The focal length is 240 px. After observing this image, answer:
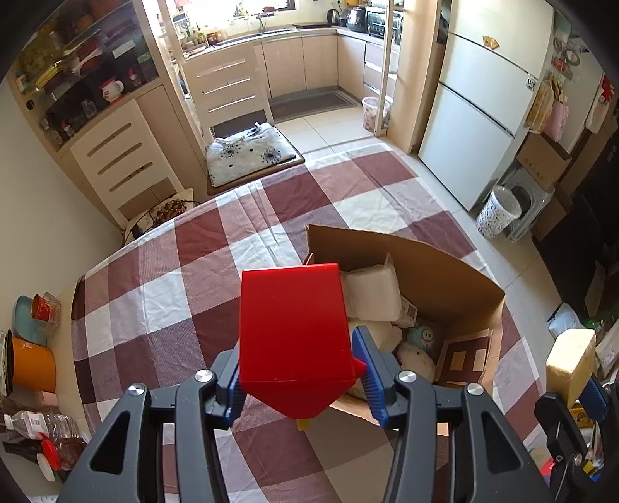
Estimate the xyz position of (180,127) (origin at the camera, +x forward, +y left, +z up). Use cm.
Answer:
(80.4, 54.7, 61.3)

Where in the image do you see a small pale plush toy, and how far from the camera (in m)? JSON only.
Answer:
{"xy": [420, 339], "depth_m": 0.299}

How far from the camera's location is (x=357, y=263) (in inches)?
10.01

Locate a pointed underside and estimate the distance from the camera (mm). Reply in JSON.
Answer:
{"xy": [298, 396], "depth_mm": 83}

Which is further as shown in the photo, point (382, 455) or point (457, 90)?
point (457, 90)

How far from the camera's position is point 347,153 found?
50.3 cm

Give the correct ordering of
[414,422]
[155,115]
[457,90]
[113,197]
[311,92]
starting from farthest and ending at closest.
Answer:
[311,92] > [457,90] > [113,197] > [155,115] > [414,422]

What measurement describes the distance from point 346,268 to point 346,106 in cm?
224.5

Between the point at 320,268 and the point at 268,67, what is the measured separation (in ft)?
7.95

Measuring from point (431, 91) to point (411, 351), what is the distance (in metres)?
1.56

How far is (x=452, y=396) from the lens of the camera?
0.07m

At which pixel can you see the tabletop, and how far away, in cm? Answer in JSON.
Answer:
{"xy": [162, 294], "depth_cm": 38.4}

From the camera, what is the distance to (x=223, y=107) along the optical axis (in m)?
0.93

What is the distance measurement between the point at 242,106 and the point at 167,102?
409mm

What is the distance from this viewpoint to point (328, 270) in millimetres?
88

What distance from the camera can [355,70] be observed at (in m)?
1.59

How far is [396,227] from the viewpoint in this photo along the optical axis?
41.1 cm

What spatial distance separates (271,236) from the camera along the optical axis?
419mm

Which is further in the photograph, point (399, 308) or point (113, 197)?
point (113, 197)

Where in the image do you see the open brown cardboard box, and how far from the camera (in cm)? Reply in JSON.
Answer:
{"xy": [445, 271], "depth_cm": 22.2}

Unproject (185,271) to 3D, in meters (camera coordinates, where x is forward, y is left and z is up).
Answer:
(0.401, 0.221, -0.007)
